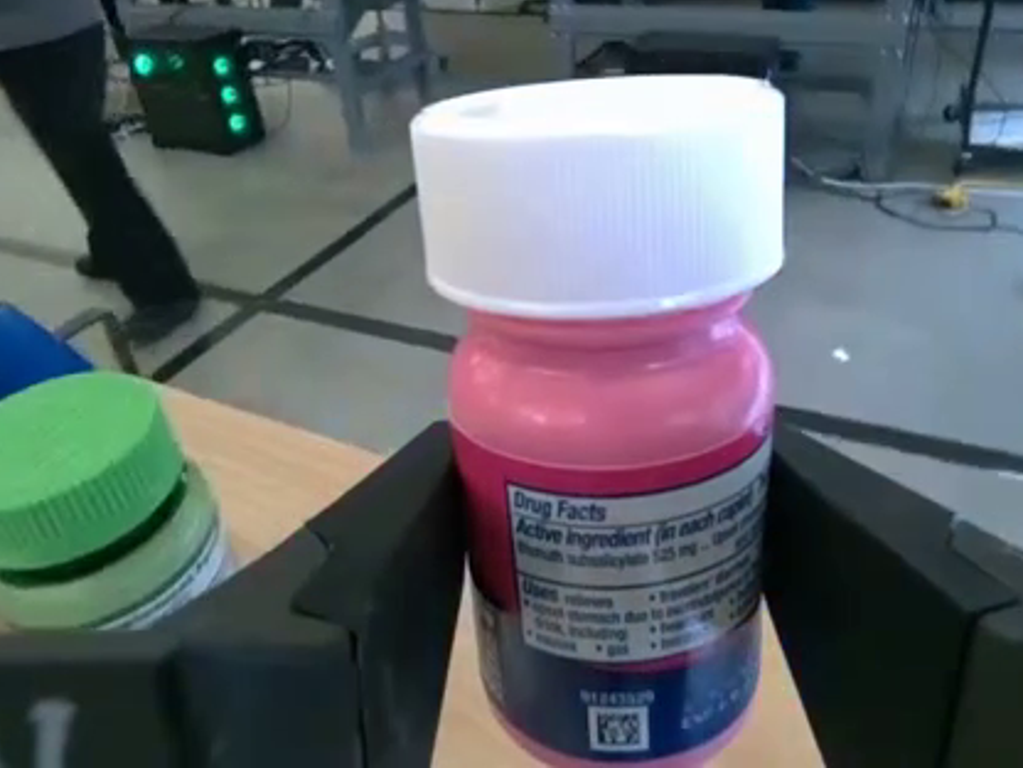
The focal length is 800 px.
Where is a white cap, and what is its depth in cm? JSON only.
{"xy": [603, 180], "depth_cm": 6.8}
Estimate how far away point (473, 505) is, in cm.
8.6
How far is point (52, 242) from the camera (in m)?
2.791
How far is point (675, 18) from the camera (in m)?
2.661
